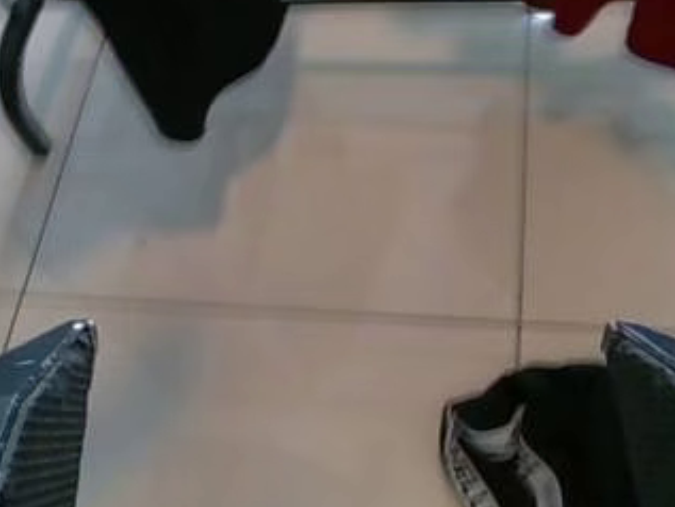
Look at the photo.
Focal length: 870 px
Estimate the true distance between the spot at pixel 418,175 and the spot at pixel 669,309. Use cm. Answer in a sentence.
A string stretched from the spot at pixel 418,175 to the spot at pixel 669,309 would measure 27.7 cm.
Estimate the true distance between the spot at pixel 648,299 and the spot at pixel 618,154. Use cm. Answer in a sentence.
A string stretched from the spot at pixel 648,299 to the spot at pixel 618,154 would measure 15.7 cm.
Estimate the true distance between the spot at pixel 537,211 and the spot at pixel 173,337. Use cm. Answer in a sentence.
A string stretched from the spot at pixel 537,211 to the spot at pixel 173,337 would measure 39.2 cm.
